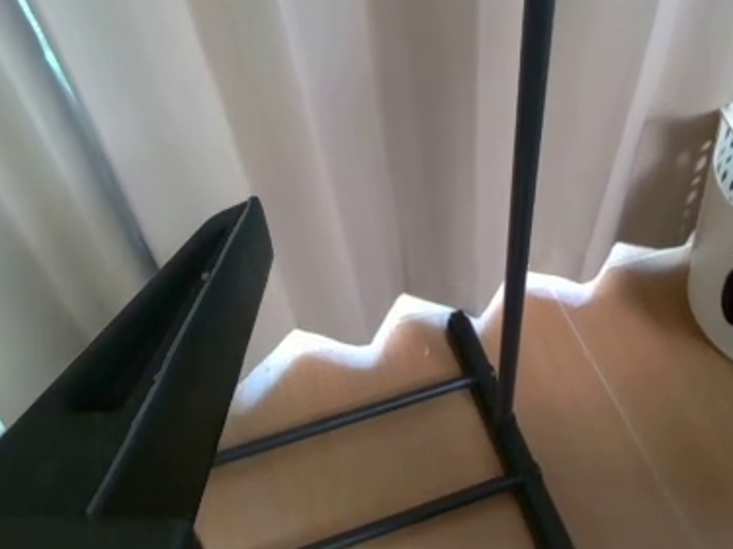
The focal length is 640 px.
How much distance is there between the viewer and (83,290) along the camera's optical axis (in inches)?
33.83

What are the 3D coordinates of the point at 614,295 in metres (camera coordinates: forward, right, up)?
(1.084, 0.433, -0.038)

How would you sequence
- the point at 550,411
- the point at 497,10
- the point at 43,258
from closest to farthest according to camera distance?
the point at 497,10 → the point at 43,258 → the point at 550,411

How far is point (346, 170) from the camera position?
800 millimetres

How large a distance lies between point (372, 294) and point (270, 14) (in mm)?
470

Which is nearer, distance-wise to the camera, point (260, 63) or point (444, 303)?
point (260, 63)

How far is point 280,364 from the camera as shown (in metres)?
1.07

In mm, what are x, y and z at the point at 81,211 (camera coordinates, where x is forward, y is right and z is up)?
(697, -286, 65)

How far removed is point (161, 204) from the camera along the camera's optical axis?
2.402 feet

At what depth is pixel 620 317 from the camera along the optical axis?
1053mm

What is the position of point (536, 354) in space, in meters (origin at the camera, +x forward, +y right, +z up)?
(1.024, 0.275, -0.130)

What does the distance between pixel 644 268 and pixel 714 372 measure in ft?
0.76

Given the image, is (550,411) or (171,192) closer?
(171,192)

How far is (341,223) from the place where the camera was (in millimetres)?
833

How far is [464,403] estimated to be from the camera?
0.98m

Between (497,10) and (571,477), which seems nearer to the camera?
(497,10)

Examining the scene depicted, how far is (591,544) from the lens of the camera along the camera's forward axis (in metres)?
0.82

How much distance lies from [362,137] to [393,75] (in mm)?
87

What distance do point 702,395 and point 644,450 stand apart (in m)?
0.14

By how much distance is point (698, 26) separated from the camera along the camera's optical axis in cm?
77.9

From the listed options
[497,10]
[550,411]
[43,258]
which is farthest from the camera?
[550,411]

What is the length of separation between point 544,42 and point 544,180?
0.49 m

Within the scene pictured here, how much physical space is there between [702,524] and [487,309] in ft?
1.49
